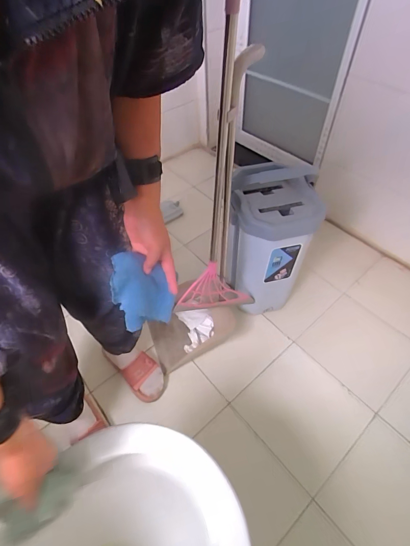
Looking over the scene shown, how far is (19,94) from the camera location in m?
0.20

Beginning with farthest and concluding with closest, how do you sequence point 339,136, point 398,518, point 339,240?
point 339,240, point 339,136, point 398,518

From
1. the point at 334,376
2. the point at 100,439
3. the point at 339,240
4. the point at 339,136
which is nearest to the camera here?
the point at 100,439

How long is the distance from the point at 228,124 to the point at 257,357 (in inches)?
29.27

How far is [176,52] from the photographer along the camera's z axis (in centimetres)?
33.5

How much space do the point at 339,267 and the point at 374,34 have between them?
0.74 m

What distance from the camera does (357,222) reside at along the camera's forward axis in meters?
1.19

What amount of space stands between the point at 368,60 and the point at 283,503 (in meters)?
1.29

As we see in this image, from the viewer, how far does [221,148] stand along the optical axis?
0.54 m

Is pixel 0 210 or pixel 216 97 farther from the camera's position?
pixel 216 97

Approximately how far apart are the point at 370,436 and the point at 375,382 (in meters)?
0.15

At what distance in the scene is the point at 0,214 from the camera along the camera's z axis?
40.2 centimetres

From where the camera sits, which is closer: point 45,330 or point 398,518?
point 45,330

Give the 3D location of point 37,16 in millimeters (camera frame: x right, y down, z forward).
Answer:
(-87, -133, 157)

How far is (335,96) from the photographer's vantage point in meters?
1.14

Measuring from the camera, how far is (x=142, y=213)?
0.47m

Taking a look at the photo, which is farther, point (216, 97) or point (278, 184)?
point (216, 97)

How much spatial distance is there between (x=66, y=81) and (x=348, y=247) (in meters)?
1.20

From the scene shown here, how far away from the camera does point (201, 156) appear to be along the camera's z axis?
1718mm

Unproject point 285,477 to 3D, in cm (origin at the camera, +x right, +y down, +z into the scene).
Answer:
(20.6, 52.2, 76.9)

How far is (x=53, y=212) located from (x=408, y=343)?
1005 millimetres

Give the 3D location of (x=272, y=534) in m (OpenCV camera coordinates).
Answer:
(0.158, 0.616, 0.708)

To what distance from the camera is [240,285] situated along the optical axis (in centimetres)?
98.7
